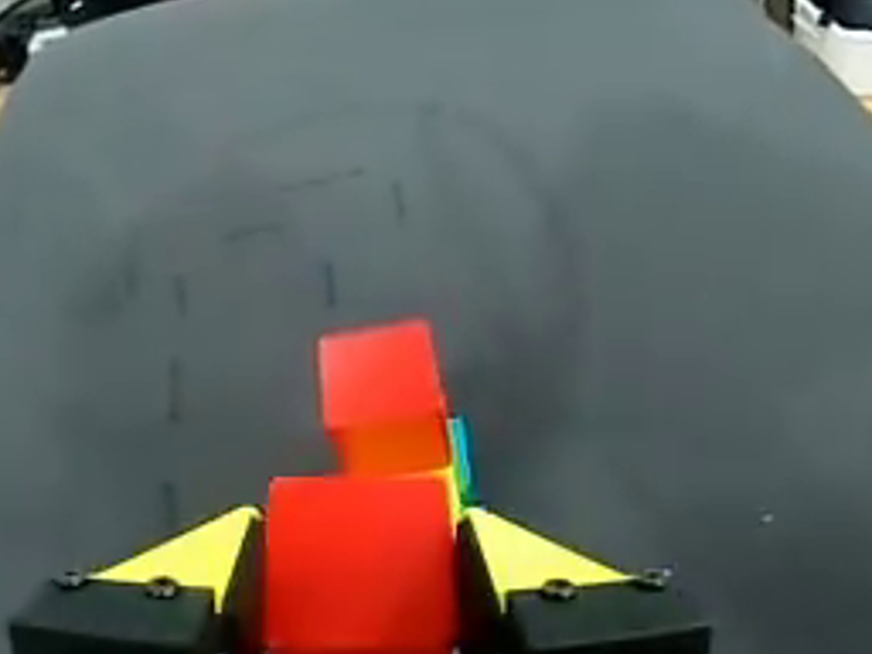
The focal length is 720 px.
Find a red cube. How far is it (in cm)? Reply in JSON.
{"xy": [379, 383], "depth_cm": 18.0}
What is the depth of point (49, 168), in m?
0.522
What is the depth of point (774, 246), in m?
0.339
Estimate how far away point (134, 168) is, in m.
0.496
